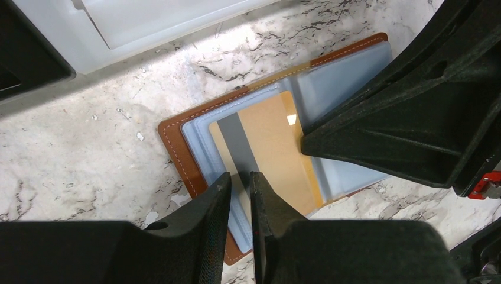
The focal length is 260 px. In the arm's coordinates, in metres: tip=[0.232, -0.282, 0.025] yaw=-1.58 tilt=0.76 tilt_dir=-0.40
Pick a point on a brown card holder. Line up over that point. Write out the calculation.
Brown card holder: at (169, 127)
Where the gripper would land: (236, 173)
Gap right in the picture ≈ -0.037 m
Gap up in the picture ≈ 0.030 m
Picture right, in the arm's axes = (cos(yaw), sin(yaw)) = (cos(-1.58), sin(-1.58)) = (-0.009, -1.000)
Picture up, in the arm's axes = (-sin(yaw), cos(yaw)) = (1.000, -0.009)
Move = gap right * picture right + gap up * picture up = -0.037 * (-0.009, -1.000) + 0.030 * (1.000, -0.009) = (0.030, 0.037) m
Goal = tip + move = (0.232, -0.282) + (0.030, 0.037) = (0.262, -0.245) m
Distance to move = sqrt(0.030^2 + 0.037^2) = 0.048 m
Lined up before the move (within 0.02 m)? 0.048 >= 0.02, so no
